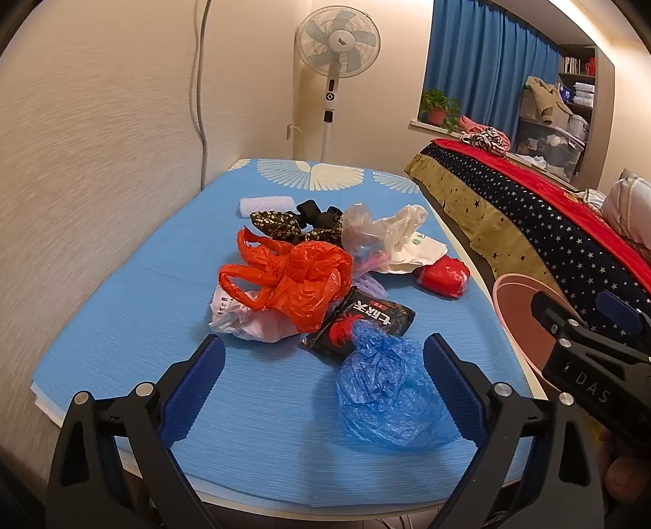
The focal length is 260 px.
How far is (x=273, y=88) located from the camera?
2.634 ft

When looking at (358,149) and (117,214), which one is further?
(358,149)

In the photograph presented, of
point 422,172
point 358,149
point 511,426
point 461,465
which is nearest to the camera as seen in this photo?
point 511,426

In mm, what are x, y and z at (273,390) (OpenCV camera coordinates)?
(-39, 93, 172)

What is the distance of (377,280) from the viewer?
0.965 feet

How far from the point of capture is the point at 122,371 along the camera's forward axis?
0.149m

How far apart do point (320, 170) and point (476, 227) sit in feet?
1.574

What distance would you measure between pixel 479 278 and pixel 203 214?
1.399 feet

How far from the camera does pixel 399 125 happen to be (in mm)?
1489

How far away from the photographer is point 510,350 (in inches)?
7.88

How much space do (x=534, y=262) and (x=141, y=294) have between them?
683mm

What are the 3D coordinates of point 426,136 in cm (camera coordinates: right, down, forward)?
(69.8, -88.4, 152.2)

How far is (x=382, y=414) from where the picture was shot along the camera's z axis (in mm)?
146

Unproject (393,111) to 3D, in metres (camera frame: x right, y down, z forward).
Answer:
(0.443, -0.998, 1.430)

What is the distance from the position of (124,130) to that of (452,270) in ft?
1.423

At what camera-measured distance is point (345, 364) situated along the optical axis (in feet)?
0.549

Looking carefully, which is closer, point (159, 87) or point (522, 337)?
point (159, 87)

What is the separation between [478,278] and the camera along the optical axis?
0.318 meters

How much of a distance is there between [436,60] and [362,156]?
1338 mm

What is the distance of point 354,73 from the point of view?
3.648 ft

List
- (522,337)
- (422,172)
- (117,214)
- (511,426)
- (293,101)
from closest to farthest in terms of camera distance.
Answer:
(511,426), (117,214), (522,337), (422,172), (293,101)

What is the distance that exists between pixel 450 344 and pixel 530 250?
0.420 m

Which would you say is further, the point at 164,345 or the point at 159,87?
the point at 159,87
